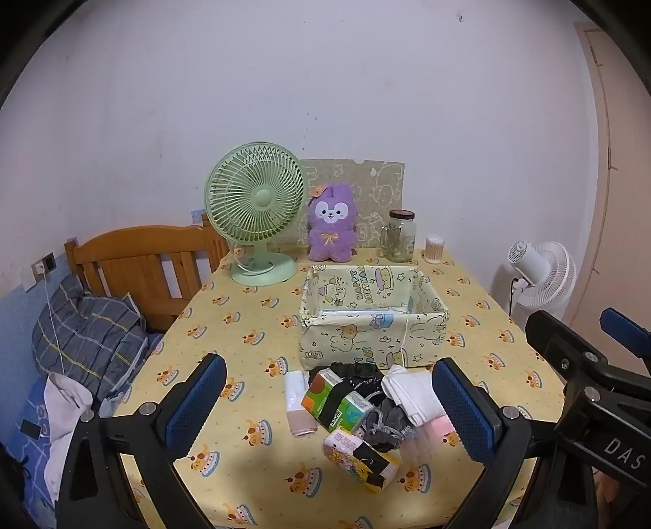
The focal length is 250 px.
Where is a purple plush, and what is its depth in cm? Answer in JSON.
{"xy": [330, 212], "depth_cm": 66.7}
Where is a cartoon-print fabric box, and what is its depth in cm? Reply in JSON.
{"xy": [385, 316], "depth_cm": 29.7}
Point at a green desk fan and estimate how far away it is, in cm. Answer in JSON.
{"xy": [254, 195], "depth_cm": 44.3}
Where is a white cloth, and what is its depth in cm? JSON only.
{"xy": [410, 390], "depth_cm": 24.0}
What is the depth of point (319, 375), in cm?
26.9
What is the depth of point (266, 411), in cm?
28.3
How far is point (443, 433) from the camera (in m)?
0.241
